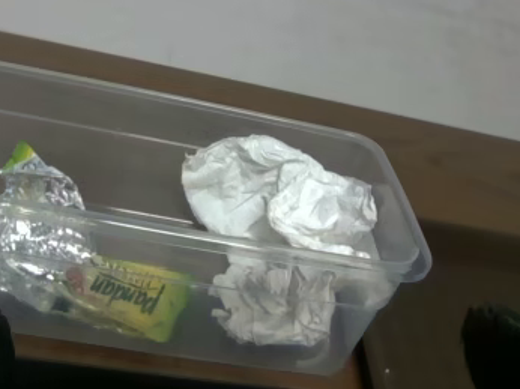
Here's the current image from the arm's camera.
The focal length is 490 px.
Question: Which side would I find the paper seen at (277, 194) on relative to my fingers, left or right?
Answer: I'd say right.

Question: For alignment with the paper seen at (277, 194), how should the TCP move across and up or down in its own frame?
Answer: It's 2.7 centimetres to the right and 8.7 centimetres down.

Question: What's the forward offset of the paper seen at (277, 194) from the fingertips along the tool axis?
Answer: Something like 20.2 centimetres.

